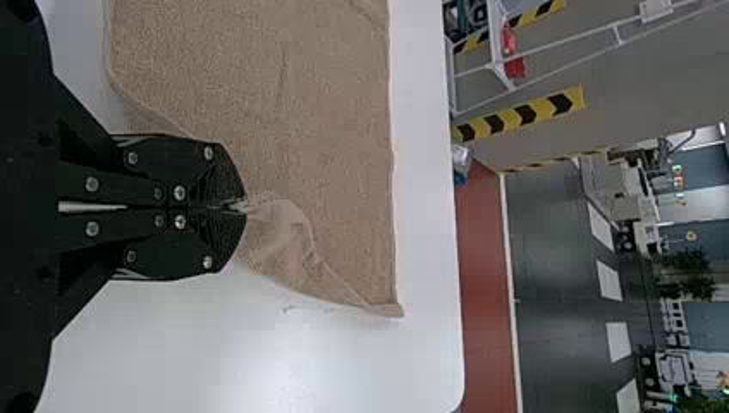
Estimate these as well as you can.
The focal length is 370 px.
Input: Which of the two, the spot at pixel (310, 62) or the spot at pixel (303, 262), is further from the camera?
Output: spot at pixel (310, 62)
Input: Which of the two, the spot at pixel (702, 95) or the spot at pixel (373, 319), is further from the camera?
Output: spot at pixel (702, 95)
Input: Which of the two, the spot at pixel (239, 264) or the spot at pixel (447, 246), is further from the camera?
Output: spot at pixel (447, 246)
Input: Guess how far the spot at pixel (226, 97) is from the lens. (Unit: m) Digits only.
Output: 0.315
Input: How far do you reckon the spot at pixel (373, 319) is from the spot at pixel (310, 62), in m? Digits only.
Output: 0.286
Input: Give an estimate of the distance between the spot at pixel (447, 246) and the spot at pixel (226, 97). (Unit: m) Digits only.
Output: 0.378
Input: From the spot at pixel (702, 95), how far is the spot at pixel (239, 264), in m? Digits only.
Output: 2.497
